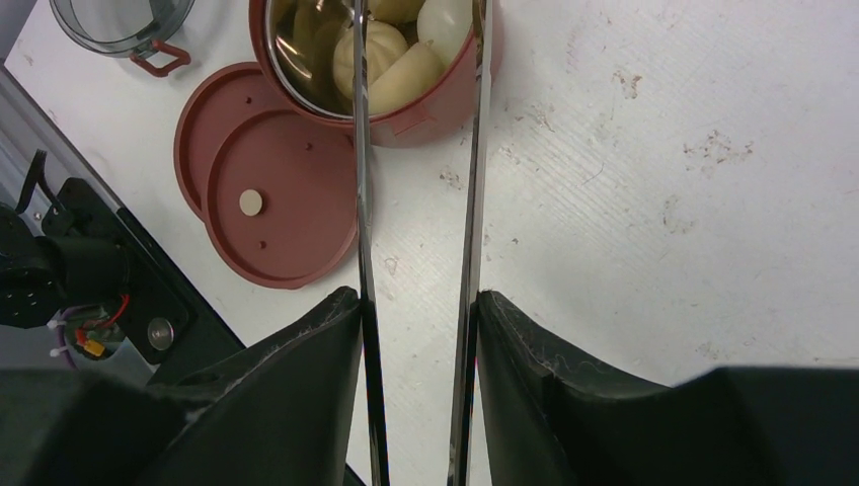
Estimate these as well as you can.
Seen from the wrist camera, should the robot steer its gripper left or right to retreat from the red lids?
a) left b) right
b
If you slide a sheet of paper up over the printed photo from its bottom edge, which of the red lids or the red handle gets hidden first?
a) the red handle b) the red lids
b
